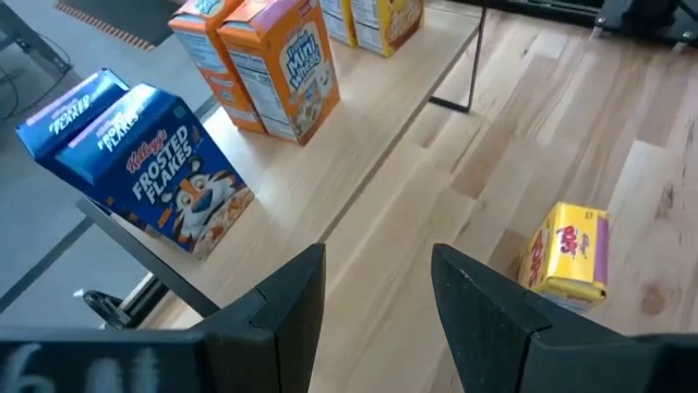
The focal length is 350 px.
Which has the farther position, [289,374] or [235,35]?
[235,35]

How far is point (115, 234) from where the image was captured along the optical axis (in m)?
0.29

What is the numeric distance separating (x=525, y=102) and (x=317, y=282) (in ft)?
1.72

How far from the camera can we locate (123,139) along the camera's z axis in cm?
20.5

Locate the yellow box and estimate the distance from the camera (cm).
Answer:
[569, 253], 26.7 cm

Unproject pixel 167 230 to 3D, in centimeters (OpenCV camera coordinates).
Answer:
(-13.0, 2.2, 24.9)

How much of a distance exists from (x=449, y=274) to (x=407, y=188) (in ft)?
1.26

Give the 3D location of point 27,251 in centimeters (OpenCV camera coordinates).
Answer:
(-153.0, 24.6, 165.2)

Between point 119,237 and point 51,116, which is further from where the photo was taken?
point 119,237

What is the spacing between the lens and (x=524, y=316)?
0.207 ft

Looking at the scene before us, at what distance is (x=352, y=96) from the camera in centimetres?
36.5

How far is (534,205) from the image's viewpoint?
0.43 metres

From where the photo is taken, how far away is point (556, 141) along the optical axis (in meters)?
0.47

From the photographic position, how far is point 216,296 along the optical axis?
10.82 inches

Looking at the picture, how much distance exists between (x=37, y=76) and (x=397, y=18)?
10.168ft

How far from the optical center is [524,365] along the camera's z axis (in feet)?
0.19

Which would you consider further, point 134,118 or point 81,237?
point 81,237

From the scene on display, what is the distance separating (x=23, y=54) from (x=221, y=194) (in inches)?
136.43
